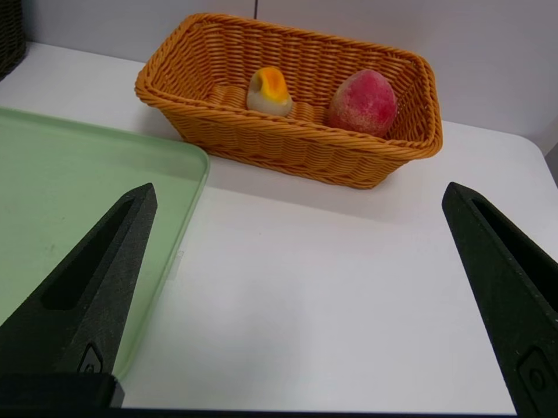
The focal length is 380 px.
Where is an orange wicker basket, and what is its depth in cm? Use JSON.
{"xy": [204, 62], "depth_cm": 47.1}
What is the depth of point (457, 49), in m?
0.448
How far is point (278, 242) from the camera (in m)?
0.357
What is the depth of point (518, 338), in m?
0.077
